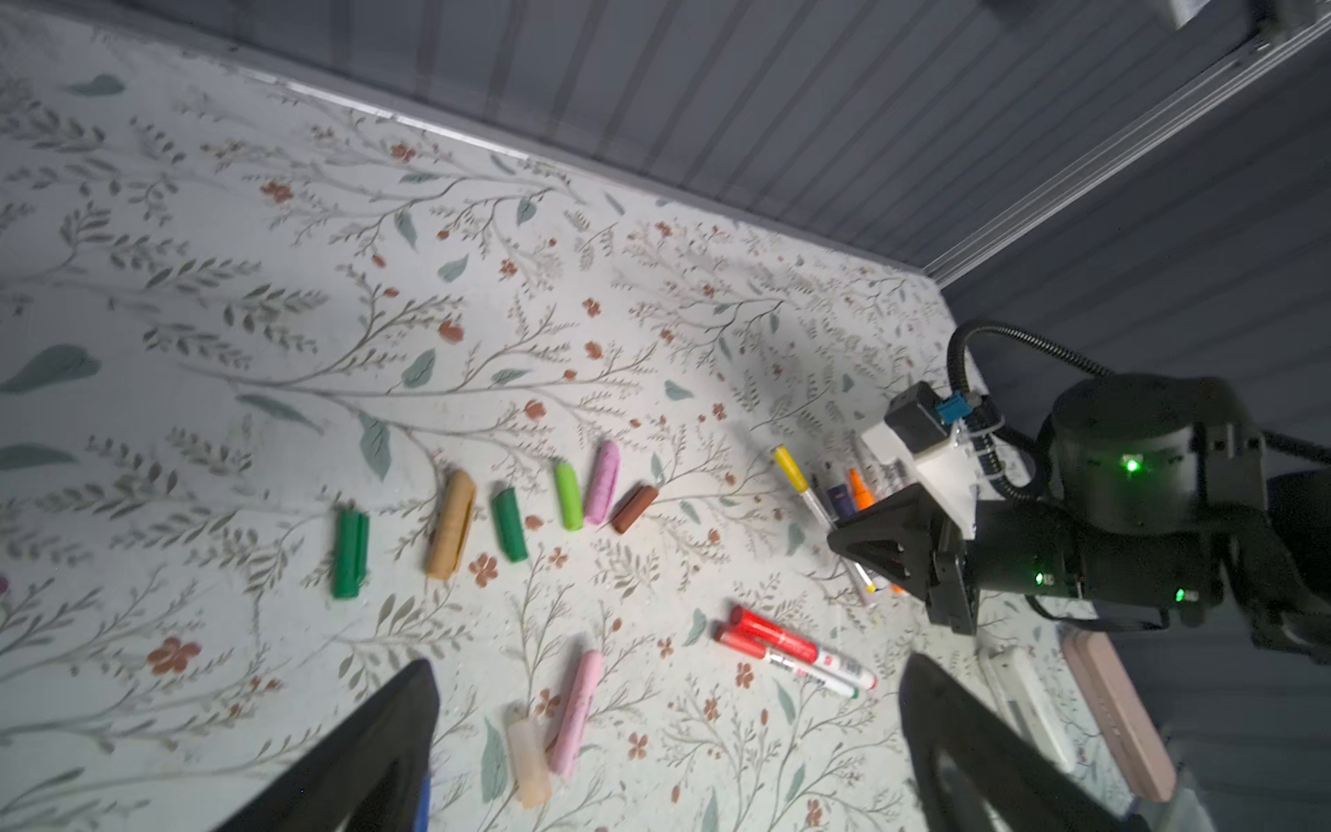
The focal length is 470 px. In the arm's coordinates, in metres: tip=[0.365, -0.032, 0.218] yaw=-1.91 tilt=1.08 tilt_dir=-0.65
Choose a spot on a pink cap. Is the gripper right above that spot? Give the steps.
Pink cap: at (576, 713)
Where the gripper would land: (469, 702)
Offset right in the picture ≈ 0.055 m
Offset up in the picture ≈ -0.005 m
Picture right, in the arm's axes = (cos(yaw), sin(yaw)) = (cos(-1.91), sin(-1.91)) = (-0.333, -0.943)
Picture up, in the arm's axes = (-sin(yaw), cos(yaw)) = (0.943, -0.333)
Move = offset right · picture right + offset up · picture up = 0.055 · (-0.333, -0.943) + (-0.005) · (0.943, -0.333) = (-0.023, -0.050) m
Target = tip + move = (0.365, -0.032) + (-0.023, -0.050) = (0.342, -0.082) m
Length of the move = √((-0.023)² + (-0.050)²) = 0.055 m
Lined up (within 0.02 m)? 0.055 ≥ 0.02, so no
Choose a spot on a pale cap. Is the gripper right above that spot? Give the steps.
Pale cap: at (529, 763)
Where the gripper would land: (469, 702)
Offset right in the picture ≈ 0.033 m
Offset up in the picture ≈ -0.025 m
Picture right, in the arm's axes = (cos(yaw), sin(yaw)) = (cos(-1.91), sin(-1.91)) = (-0.333, -0.943)
Picture up, in the arm's axes = (-sin(yaw), cos(yaw)) = (0.943, -0.333)
Move = offset right · picture right + offset up · picture up = 0.033 · (-0.333, -0.943) + (-0.025) · (0.943, -0.333) = (-0.035, -0.023) m
Target = tip + move = (0.365, -0.032) + (-0.035, -0.023) = (0.330, -0.055) m
Length of the move = √((-0.035)² + (-0.023)²) = 0.042 m
Lined up (within 0.02 m)? 0.042 ≥ 0.02, so no
